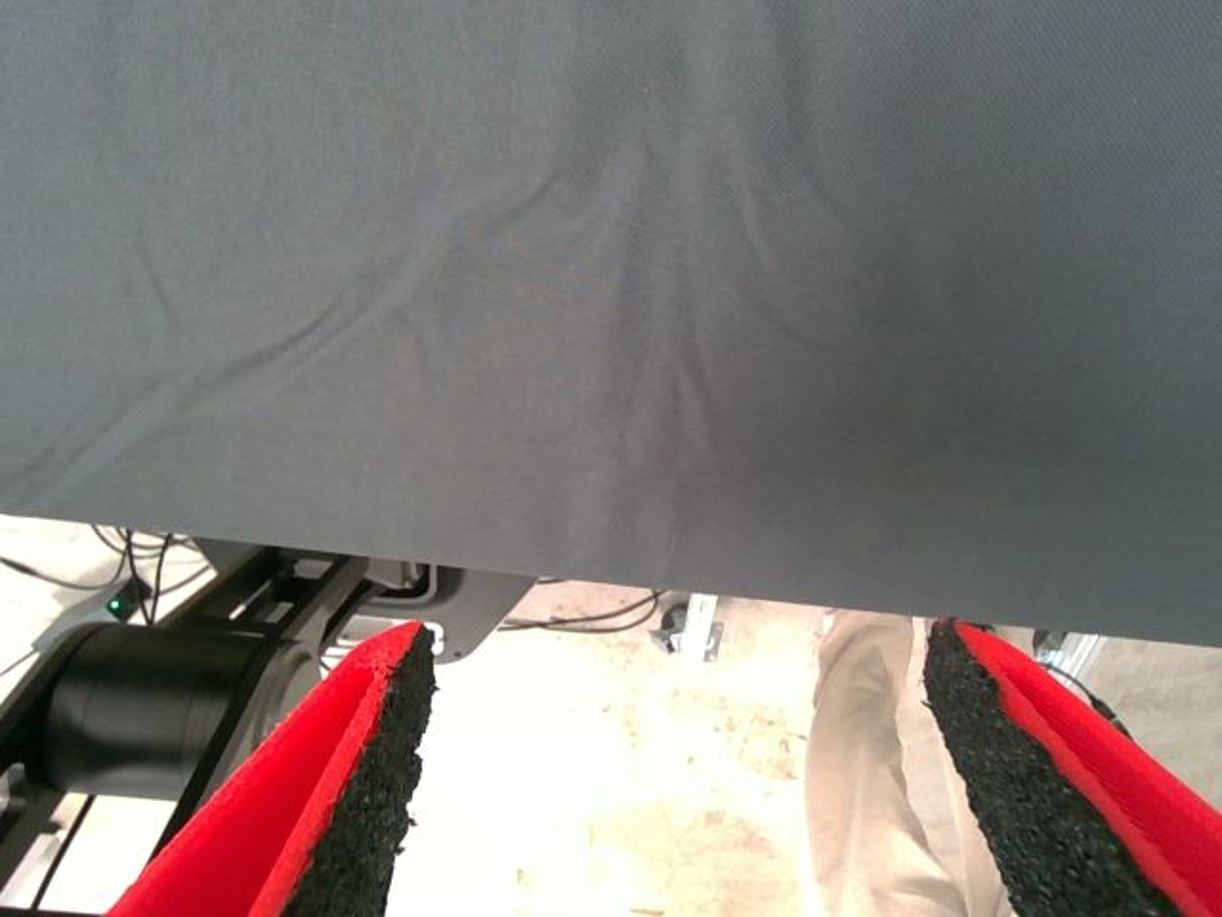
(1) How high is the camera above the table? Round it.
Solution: 8 inches
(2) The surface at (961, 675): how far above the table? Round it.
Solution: 6 inches
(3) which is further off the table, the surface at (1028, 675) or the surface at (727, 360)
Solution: The surface at (1028, 675)
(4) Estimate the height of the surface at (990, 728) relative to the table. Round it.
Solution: 6 inches
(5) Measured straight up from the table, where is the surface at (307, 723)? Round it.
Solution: 6 inches
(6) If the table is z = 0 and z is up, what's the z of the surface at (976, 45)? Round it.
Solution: 0 inches
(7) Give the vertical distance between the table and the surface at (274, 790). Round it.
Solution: 6 inches
